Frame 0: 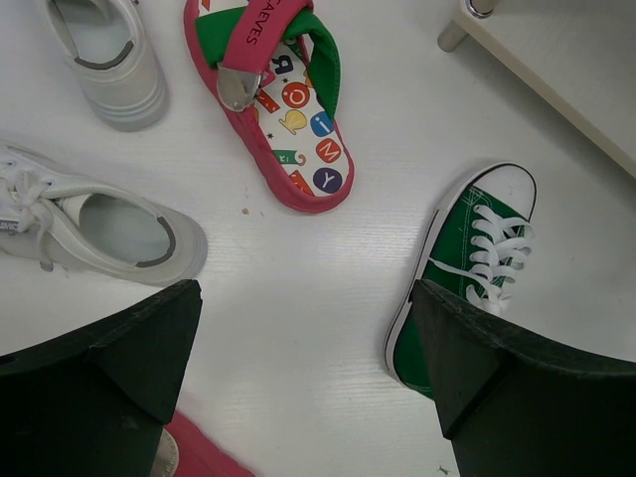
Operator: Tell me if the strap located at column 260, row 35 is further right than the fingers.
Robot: Nope
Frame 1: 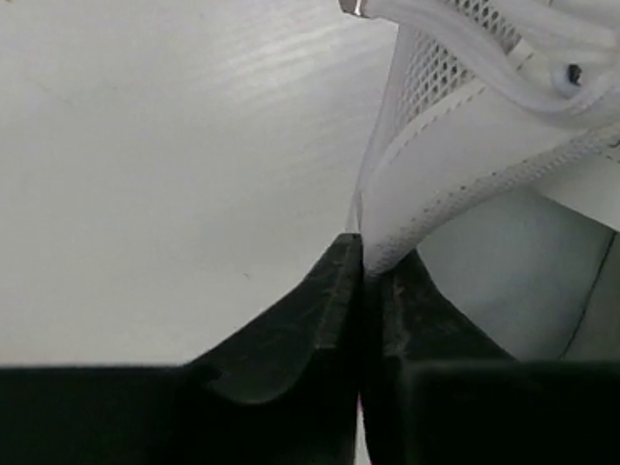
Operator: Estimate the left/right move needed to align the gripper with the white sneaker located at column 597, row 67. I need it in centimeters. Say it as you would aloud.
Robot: Four centimetres right
